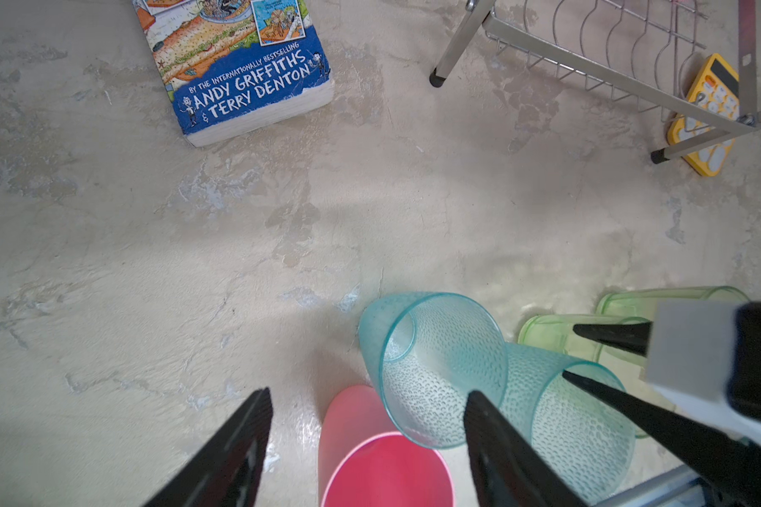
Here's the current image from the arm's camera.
> You're looking through the wrist camera. How would you move to aim straight at the book near (x=240, y=69)? (in centimeters)
left by 10.0, up by 10.4
> Does the TCP fall short of the book near (x=240, y=69) after 35 cm along its heading?
No.
